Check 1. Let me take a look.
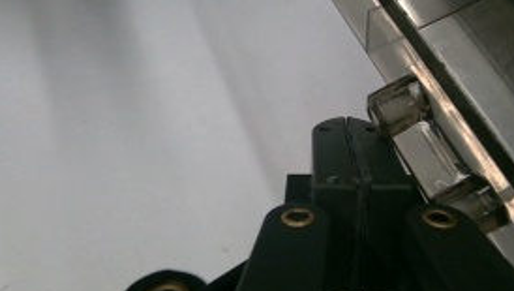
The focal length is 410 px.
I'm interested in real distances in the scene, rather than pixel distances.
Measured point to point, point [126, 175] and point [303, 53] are 9.7 cm apart.
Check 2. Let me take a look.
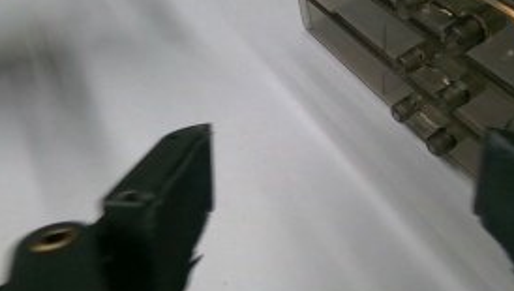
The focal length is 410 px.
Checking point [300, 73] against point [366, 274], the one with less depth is point [366, 274].
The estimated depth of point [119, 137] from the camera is 26.8 cm.
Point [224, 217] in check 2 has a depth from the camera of 21.9 cm.
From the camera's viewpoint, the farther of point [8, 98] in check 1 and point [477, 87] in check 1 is point [8, 98] in check 1.
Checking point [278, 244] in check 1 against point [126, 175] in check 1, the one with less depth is point [278, 244] in check 1.
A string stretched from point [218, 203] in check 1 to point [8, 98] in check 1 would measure 12.1 cm.
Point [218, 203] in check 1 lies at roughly 17.3 cm from the camera.
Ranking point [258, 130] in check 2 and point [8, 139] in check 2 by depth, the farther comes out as point [8, 139] in check 2.
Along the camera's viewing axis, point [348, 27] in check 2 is 21.6 cm out.
